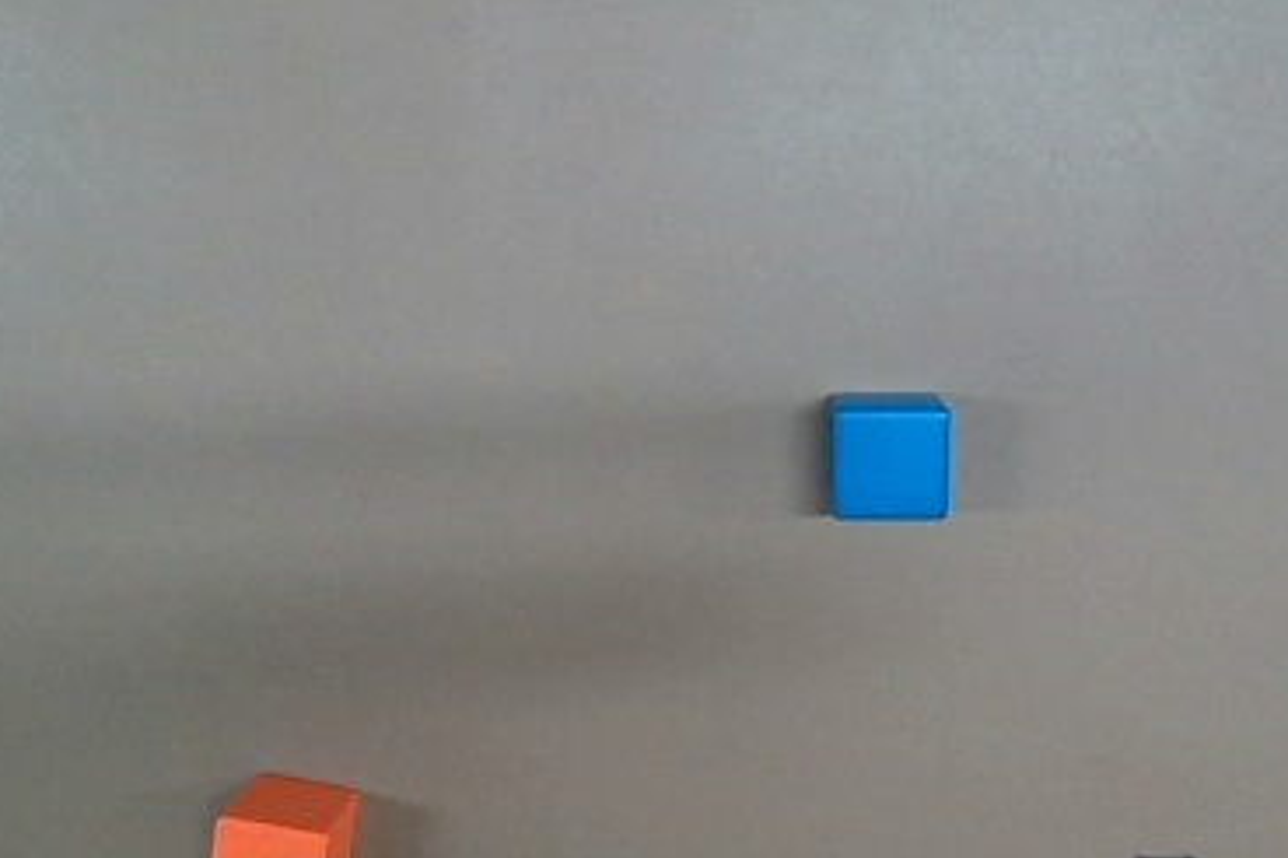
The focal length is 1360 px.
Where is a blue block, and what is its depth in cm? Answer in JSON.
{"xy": [890, 464], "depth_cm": 57.8}
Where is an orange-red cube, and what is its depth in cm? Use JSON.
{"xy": [281, 824], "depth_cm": 59.8}
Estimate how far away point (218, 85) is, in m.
0.60
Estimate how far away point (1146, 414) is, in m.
0.63
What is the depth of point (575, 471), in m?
0.62
